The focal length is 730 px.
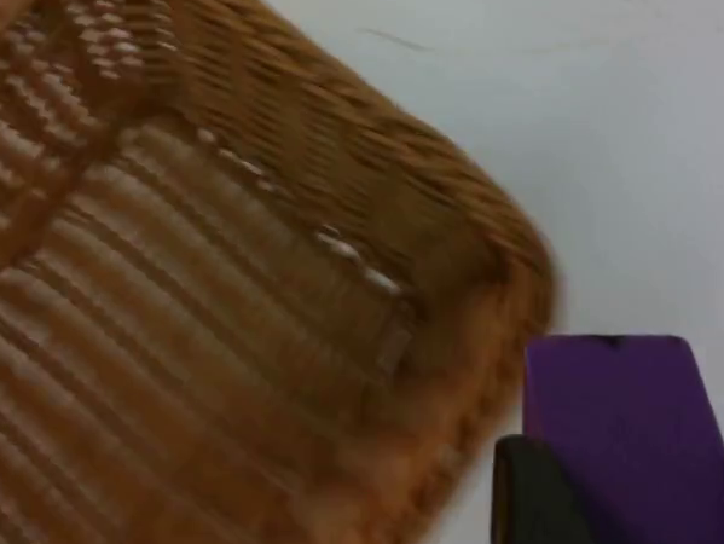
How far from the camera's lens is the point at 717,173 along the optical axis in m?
0.435

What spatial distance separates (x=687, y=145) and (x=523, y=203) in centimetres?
10.5

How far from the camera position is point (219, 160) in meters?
0.430

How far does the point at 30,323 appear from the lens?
0.400 m

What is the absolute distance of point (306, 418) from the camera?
38.2 centimetres

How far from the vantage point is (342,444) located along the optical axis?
1.238 feet

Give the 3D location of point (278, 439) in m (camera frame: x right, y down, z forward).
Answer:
(-0.043, 0.087, 0.379)

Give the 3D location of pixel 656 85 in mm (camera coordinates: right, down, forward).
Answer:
(177, -112, 452)

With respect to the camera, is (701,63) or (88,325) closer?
(88,325)

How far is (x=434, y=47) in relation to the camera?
0.461 meters

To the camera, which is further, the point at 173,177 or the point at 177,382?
the point at 173,177

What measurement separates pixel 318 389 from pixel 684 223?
0.748ft

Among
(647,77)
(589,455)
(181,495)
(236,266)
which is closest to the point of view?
(589,455)

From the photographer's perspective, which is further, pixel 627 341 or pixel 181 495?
pixel 181 495

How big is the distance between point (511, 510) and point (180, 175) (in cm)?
36.8

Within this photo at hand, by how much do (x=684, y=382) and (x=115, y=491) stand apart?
32.4 centimetres

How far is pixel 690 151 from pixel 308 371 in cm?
25.7

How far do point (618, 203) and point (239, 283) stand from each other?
220 millimetres

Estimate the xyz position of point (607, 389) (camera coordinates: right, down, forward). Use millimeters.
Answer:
(39, 19, 117)

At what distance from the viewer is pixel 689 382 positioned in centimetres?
11.7

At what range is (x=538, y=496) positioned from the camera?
0.094 m

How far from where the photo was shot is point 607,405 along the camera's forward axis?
11.5cm

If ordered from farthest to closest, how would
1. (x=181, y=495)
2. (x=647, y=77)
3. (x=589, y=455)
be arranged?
(x=647, y=77)
(x=181, y=495)
(x=589, y=455)
